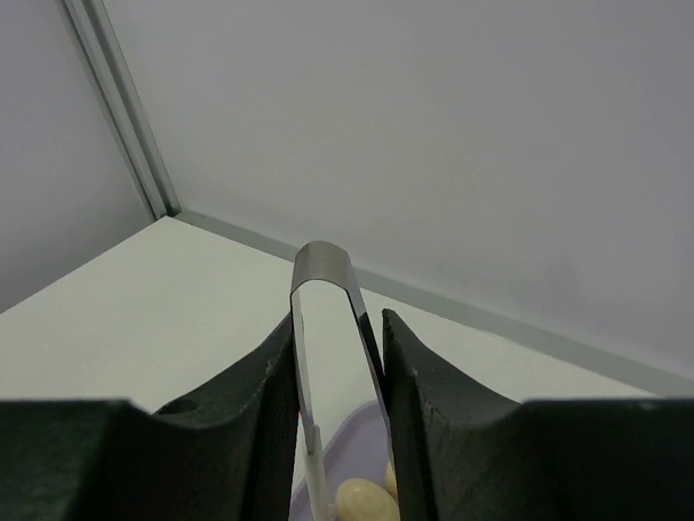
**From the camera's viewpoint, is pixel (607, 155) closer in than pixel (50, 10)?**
Yes.

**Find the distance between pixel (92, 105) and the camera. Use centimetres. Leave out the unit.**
45.7

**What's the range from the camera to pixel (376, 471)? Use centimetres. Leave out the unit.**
24.3

